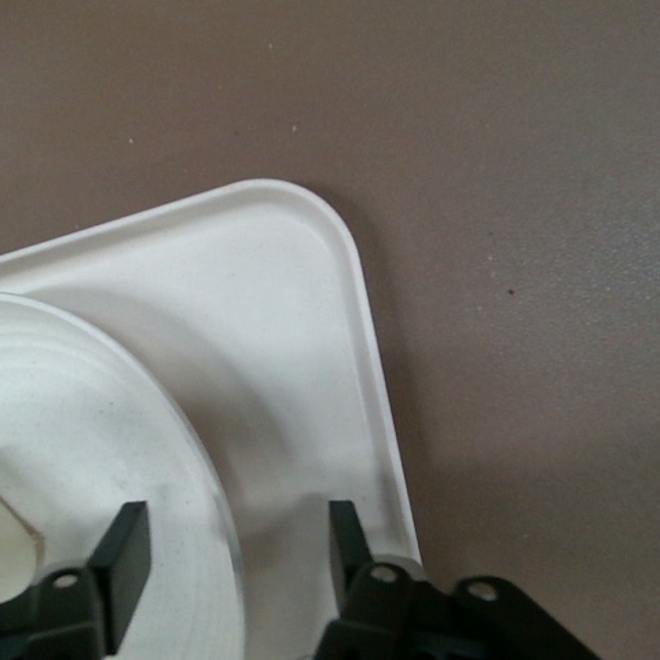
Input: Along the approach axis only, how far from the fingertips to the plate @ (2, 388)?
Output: approx. 0.045 metres
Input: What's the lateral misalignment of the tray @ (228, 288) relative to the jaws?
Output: left 0.004 metres
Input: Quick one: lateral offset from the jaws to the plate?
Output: left 0.093 metres
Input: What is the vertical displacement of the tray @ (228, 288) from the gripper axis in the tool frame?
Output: up 0.072 metres
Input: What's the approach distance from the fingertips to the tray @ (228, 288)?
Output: approx. 0.027 metres
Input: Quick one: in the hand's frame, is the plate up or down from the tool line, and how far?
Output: up 0.033 metres
